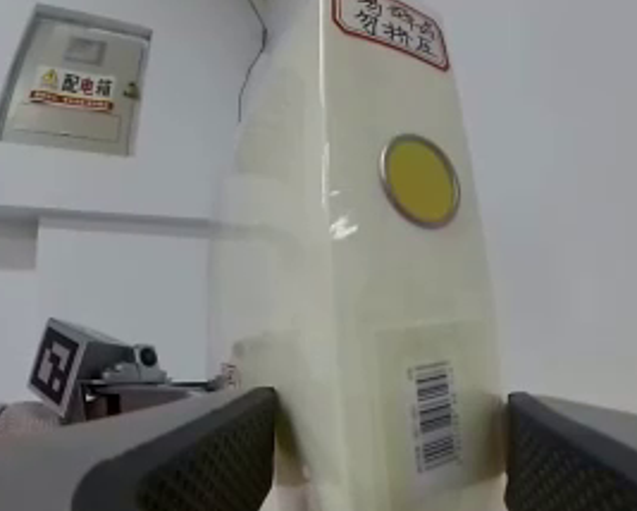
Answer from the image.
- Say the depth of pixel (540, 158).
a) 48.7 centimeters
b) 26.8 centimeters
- a
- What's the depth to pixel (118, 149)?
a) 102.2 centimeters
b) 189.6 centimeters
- a
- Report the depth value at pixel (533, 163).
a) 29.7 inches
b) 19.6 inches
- b
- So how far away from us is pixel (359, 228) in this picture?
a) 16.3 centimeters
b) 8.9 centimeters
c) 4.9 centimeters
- b
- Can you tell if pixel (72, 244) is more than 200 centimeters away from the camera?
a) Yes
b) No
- b
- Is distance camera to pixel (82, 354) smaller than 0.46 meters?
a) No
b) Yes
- b
